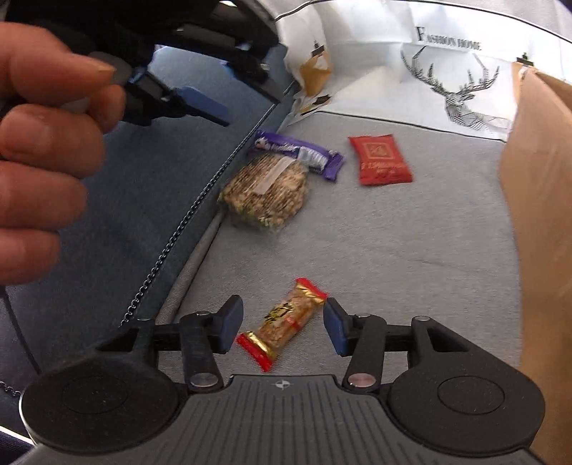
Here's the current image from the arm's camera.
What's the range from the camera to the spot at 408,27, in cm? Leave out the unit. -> 30.2
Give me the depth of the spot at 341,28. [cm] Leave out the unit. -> 34.2
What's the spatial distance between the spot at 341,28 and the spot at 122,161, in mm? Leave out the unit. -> 414
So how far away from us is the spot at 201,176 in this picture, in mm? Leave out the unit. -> 238
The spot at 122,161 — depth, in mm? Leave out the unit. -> 159
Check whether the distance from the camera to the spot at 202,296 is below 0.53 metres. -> yes
